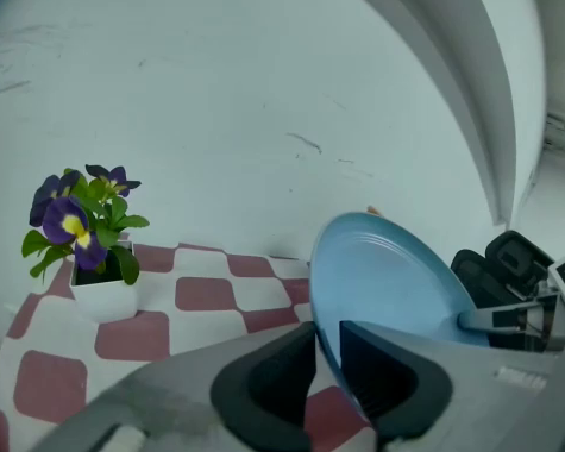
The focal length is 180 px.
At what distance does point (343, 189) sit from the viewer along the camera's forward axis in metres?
0.393

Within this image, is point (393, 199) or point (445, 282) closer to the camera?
point (445, 282)

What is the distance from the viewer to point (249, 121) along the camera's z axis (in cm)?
27.8

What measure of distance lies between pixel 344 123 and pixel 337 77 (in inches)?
3.54

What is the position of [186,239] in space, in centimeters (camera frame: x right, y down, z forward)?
(-18.2, 2.5, 33.1)

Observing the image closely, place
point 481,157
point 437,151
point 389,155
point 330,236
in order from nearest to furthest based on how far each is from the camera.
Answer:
point 330,236 → point 389,155 → point 437,151 → point 481,157

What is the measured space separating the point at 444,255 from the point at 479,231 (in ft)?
2.577

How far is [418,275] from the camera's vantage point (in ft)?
0.572

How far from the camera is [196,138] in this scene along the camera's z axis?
0.879ft

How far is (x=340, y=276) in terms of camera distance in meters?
0.142

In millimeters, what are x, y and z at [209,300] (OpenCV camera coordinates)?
(-103, 101, 238)

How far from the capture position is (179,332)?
18.0 cm

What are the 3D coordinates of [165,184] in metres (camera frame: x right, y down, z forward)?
(-0.197, -0.067, 0.283)

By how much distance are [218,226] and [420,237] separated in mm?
757

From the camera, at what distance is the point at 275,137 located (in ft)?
0.991

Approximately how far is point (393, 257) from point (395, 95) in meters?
0.389

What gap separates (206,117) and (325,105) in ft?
0.685

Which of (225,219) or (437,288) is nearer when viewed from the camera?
(437,288)

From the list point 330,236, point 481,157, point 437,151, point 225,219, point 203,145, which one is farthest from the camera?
point 481,157

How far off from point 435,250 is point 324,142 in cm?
91.4

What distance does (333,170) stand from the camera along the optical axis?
1.193 ft

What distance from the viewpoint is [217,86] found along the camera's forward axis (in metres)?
0.239

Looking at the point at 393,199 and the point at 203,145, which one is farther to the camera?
the point at 393,199
